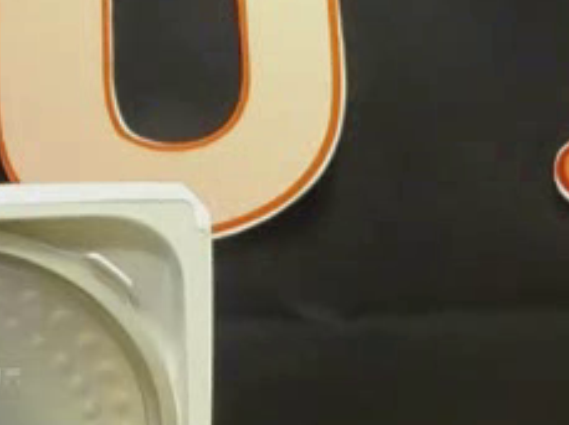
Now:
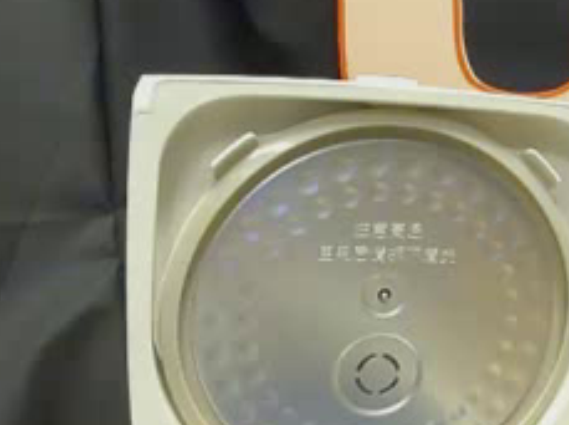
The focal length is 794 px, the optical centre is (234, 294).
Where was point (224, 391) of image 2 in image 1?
out of view
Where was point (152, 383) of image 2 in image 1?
out of view
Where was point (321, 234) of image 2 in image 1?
out of view
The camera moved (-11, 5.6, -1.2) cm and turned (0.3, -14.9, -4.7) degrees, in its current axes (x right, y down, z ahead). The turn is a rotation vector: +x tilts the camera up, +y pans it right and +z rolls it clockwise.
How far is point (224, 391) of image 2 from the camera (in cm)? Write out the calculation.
Match in image 1: out of view, so can't triangulate
Estimated depth ≈ 36.3 cm
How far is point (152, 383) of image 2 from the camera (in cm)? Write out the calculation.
Match in image 1: out of view, so can't triangulate
Estimated depth ≈ 34.9 cm
